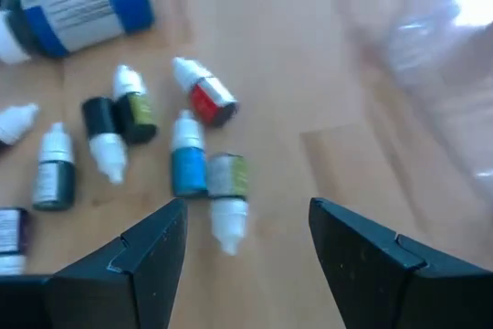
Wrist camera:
Would you be wrong to say the white cap @ 10,123 is in neither the centre nor the right of the picture?
No

Does moving the white cap @ 10,123 to the image centre require decreasing its x-coordinate?
No

